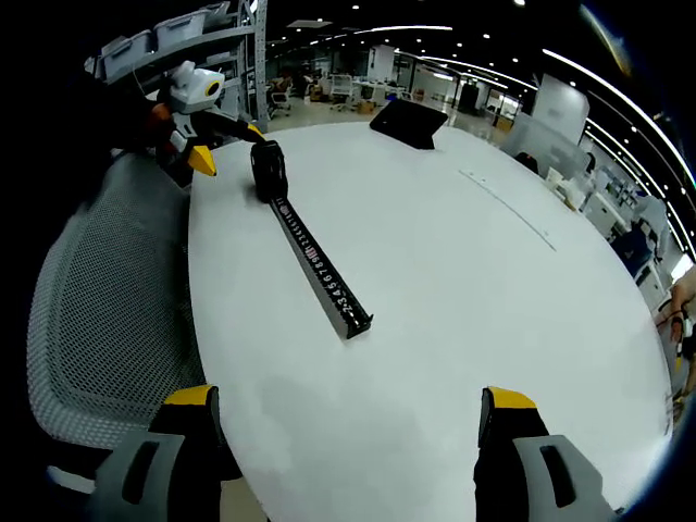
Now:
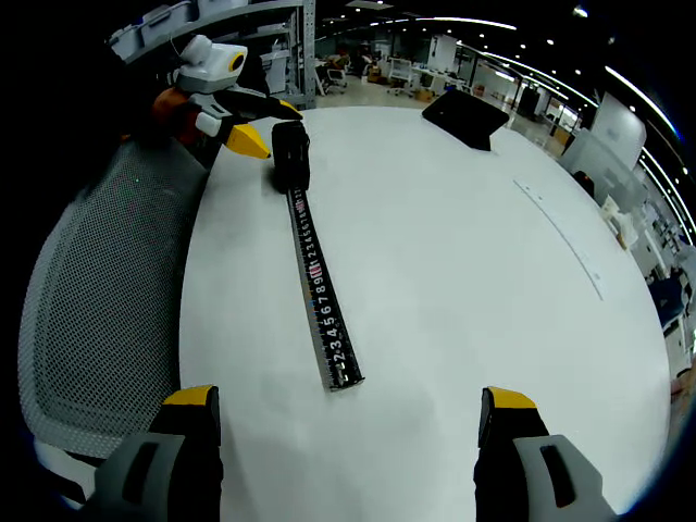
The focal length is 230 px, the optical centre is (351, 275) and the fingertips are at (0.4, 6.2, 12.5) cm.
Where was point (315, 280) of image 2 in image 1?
[318, 270]
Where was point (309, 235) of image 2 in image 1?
[299, 230]
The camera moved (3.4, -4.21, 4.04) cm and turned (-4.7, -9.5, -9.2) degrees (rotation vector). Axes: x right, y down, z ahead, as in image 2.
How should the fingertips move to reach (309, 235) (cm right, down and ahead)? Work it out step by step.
In image 1: (299, 230)
Lens distortion: small
With the camera's turn undone = (299, 230) rotated by (4.7, 9.5, 9.2) degrees = (346, 206)
Disparity in x = 346 − 309 = 37 px
Pixels from centre = 346 − 351 = -5 px
Depth = (focal length × move right − pixels from centre × move ahead) ÷ disparity = (230 × 3.4 − (-5) × 4.04) ÷ 37 = (782 − (-20.2)) ÷ 37 = 802.2 ÷ 37 = 21.7 cm
Right of the camera = (x − centre x) × depth ÷ focal length = (309 − 351) × 21.7 ÷ 230 = -4.0 cm
Down from the camera = (y − centre y) × depth ÷ focal length = (235 − 275) × 21.7 ÷ 230 = -3.8 cm
Offset = (right, down, depth) − fingertips = (-4.0, -3.8, 21.7) − (0.4, 6.2, 12.5) = (-4.4, -10.0, 9.2) cm
Between the fingers? no
